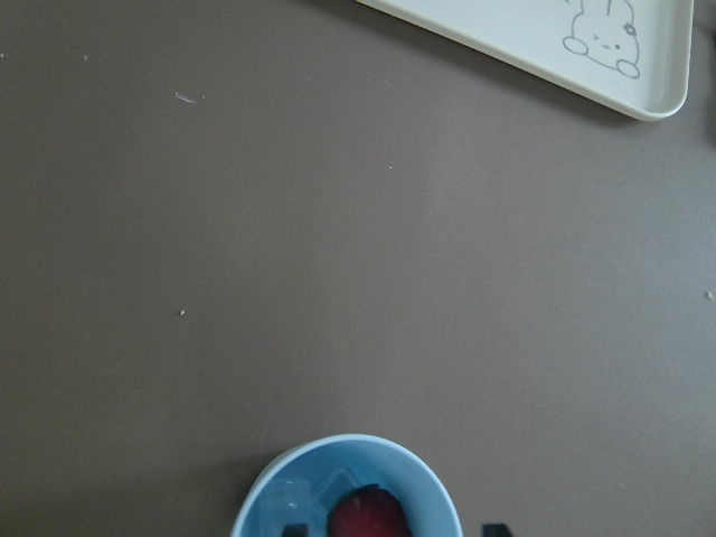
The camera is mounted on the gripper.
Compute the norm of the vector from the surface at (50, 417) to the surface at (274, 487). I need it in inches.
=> roughly 4.0 inches
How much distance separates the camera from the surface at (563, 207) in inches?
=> roughly 12.4 inches
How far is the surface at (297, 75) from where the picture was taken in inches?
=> roughly 11.4 inches
